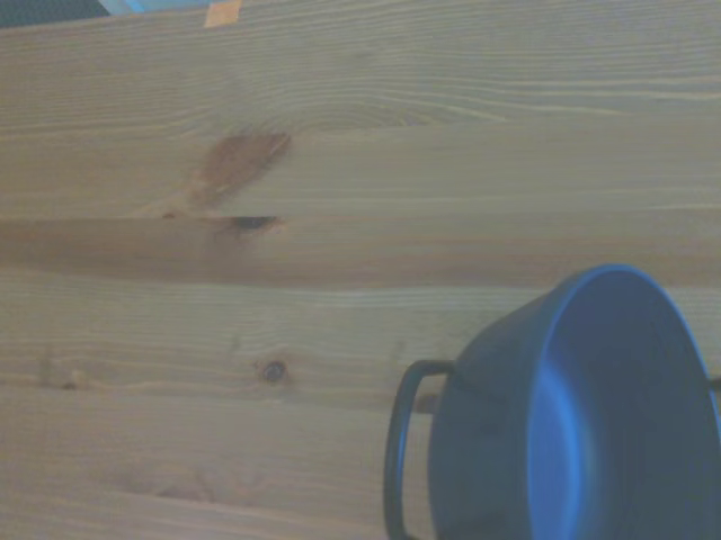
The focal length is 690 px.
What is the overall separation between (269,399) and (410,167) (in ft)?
0.433

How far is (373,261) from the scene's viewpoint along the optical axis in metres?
0.332

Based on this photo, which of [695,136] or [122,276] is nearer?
[695,136]

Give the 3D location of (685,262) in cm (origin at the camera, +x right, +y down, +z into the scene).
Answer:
(13.6, -0.5, 29.1)

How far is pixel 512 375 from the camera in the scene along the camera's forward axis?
0.588ft

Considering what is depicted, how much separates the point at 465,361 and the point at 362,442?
11.6cm

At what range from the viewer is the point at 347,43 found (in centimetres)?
37.4

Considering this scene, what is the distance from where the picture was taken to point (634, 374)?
0.266 m

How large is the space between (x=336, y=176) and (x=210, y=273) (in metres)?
0.082

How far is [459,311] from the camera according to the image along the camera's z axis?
0.313 meters

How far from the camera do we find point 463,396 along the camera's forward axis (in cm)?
19.7

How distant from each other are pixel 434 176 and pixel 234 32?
154 millimetres

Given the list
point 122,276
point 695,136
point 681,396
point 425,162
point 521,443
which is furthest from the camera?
point 122,276

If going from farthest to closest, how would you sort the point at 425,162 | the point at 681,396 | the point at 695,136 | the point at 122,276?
the point at 122,276, the point at 425,162, the point at 695,136, the point at 681,396

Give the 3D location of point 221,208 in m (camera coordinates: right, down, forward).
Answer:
(-0.072, -0.035, 0.366)

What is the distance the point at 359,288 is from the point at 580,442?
4.66 inches

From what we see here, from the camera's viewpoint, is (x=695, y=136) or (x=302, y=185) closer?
(x=695, y=136)

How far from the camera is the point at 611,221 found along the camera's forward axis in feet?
1.000

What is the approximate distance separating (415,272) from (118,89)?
21.8 centimetres

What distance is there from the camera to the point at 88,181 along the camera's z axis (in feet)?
1.305

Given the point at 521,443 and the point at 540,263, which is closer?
the point at 521,443

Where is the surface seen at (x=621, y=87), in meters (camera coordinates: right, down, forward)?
(0.121, -0.087, 0.322)

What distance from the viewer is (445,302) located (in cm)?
31.6
